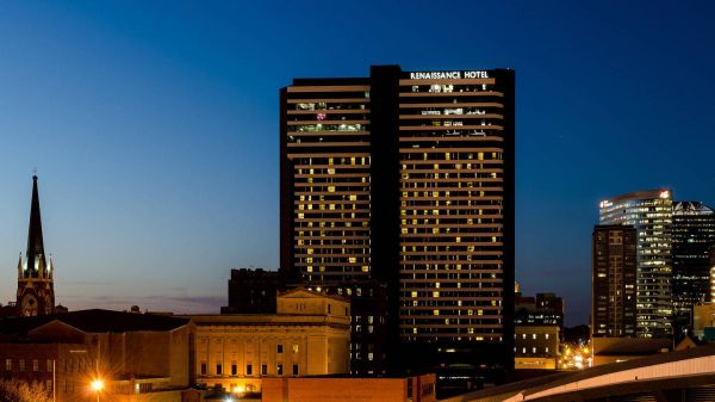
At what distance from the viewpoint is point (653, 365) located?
41.4 m

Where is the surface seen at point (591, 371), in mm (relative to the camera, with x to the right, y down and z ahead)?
(10202, 7425, 49625)

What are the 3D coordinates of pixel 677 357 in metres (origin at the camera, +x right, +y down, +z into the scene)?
(11.48, 5.60, 40.88)

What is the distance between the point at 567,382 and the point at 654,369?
10.2 meters

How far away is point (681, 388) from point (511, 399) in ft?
80.3

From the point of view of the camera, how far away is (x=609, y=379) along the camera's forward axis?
149 ft

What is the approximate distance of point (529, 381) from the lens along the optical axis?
257 feet

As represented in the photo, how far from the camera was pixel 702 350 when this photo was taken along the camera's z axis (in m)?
39.6

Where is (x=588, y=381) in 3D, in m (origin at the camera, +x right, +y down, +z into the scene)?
(9.70, 7.57, 47.91)

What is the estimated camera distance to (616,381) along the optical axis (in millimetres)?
44594

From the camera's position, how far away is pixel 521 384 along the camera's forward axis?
78.1 m

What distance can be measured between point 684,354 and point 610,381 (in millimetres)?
5441

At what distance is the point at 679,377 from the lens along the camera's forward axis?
36.8m

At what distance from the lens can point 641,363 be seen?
42.8 metres

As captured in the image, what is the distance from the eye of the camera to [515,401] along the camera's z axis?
58.0 metres
